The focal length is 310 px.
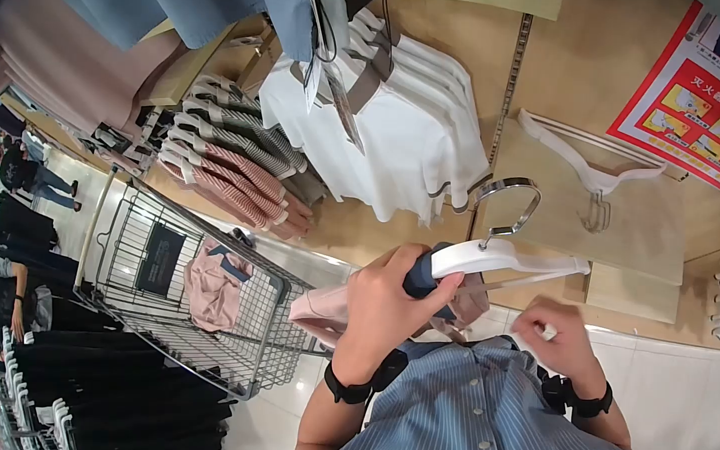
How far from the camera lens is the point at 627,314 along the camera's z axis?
3.186 ft

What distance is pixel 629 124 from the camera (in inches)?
19.72

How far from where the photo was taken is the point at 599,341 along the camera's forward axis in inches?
43.59

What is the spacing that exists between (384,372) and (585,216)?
0.570m

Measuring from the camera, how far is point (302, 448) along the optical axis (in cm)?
32.3

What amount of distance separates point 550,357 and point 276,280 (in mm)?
636

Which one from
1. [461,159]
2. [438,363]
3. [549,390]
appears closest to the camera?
[549,390]

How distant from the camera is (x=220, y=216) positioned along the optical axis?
6.091ft

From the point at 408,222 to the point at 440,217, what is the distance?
0.253 meters

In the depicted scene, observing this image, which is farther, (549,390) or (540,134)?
(540,134)

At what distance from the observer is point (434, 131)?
0.515 m

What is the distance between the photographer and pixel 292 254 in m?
1.707

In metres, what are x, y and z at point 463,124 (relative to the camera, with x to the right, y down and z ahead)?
(0.200, -0.201, 0.561)

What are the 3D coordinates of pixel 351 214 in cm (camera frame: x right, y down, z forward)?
(-4.1, -5.1, 154.6)

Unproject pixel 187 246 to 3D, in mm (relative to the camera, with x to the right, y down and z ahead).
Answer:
(-739, 85, 1158)

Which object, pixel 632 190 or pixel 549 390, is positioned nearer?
pixel 549 390

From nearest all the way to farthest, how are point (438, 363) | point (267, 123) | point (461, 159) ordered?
point (438, 363), point (461, 159), point (267, 123)

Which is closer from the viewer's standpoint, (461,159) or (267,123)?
(461,159)

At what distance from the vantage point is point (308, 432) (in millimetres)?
332

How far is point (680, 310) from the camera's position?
2.848 ft

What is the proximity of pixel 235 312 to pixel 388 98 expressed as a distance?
1015 millimetres

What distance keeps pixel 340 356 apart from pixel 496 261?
19.2cm

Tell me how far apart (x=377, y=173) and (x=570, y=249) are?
20.80 inches
